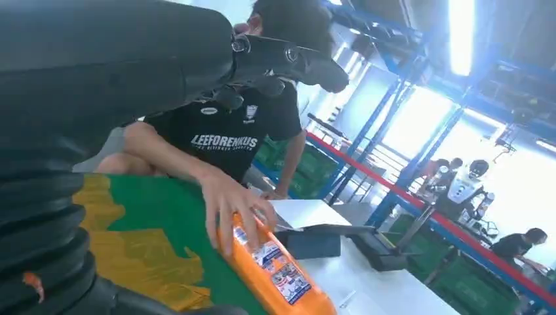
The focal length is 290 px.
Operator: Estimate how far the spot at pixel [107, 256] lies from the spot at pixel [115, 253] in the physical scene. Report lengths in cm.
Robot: 1 cm
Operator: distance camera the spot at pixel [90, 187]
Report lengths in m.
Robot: 0.45 m
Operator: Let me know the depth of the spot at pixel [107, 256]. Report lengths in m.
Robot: 0.37 m
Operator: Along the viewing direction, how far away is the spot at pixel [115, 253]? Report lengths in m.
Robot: 0.38 m
